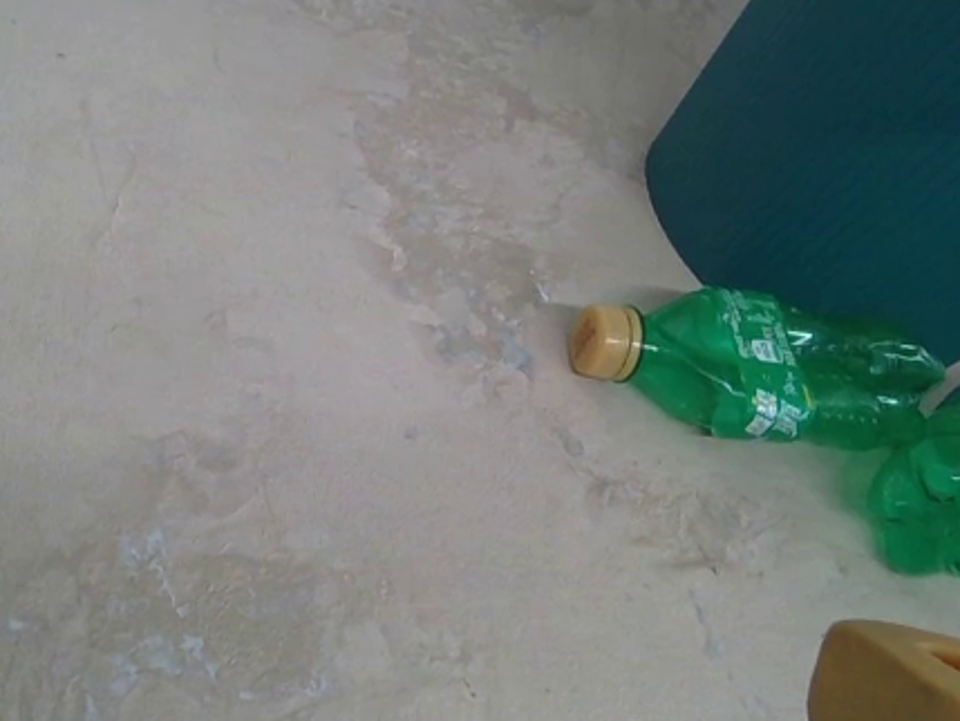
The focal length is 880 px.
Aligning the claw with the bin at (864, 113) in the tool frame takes 0.204 m right and 0.003 m up.
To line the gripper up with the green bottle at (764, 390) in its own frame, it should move 0.159 m right and 0.096 m down.
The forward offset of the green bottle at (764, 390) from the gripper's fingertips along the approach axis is 0.238 m.
